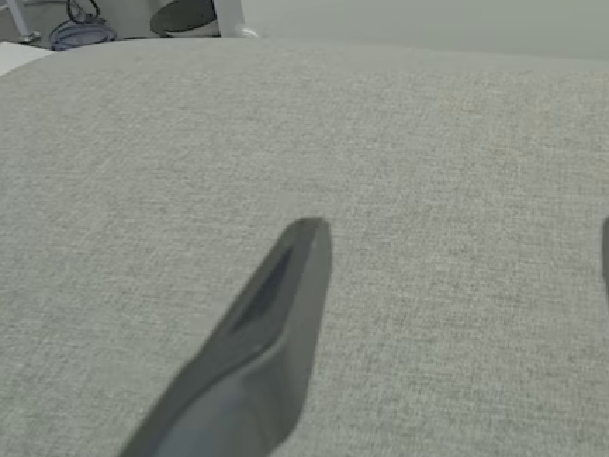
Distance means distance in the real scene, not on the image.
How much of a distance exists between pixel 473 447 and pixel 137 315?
0.12 metres

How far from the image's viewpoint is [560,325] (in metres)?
0.20

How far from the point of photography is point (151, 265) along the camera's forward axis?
0.26 m

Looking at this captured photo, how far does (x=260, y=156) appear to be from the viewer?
0.30m

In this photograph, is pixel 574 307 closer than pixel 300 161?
Yes

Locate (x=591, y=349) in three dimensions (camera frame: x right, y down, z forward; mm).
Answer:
(85, 37, 194)

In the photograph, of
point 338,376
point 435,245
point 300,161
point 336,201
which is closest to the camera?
point 338,376

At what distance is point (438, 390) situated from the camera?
195 millimetres

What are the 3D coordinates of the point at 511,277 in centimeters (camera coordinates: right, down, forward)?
(6.9, 1.7, 22.1)

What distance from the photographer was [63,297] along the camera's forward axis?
25.3cm

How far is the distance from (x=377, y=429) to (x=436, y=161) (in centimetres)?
12.7

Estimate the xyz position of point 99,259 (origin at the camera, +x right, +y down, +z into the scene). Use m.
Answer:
(-0.072, 0.011, 0.265)

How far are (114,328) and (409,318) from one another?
0.313 ft

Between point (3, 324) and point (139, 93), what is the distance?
15.8 cm

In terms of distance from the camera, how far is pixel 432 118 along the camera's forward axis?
0.31 meters

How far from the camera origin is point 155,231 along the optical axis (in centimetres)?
27.2

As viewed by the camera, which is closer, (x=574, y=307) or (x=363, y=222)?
(x=574, y=307)

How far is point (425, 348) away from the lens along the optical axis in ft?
0.68

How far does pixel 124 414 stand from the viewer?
210 millimetres

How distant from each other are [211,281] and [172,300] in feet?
0.04

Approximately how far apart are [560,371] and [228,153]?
17.3 centimetres

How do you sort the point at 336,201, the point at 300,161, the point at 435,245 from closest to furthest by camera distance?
the point at 435,245 → the point at 336,201 → the point at 300,161
